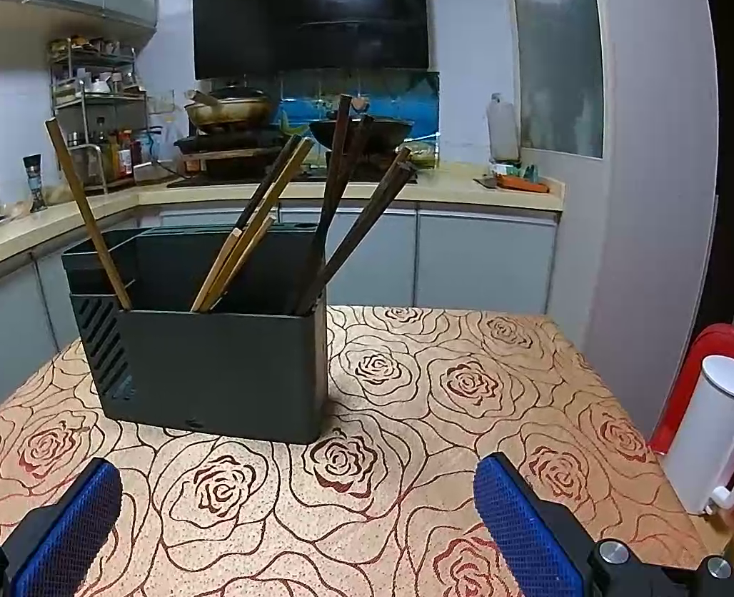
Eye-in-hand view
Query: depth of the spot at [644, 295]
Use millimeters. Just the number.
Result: 849
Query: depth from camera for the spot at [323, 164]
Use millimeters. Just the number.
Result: 1576
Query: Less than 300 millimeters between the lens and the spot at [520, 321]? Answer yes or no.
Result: No
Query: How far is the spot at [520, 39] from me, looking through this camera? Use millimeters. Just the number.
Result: 1347
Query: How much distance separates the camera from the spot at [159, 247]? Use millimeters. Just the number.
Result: 326
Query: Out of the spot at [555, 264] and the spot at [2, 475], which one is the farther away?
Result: spot at [555, 264]
